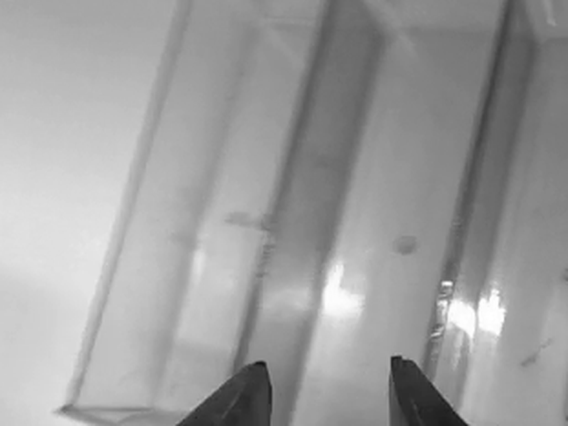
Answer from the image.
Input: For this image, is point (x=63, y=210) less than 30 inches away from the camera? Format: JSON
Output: {"value": true}
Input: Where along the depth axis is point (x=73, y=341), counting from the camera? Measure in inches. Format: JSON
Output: {"value_in": 16}
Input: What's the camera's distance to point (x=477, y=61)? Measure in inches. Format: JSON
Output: {"value_in": 14}
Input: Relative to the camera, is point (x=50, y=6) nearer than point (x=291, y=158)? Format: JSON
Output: {"value": false}
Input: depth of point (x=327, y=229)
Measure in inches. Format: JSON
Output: {"value_in": 14}
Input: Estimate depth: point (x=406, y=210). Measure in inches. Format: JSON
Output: {"value_in": 14}
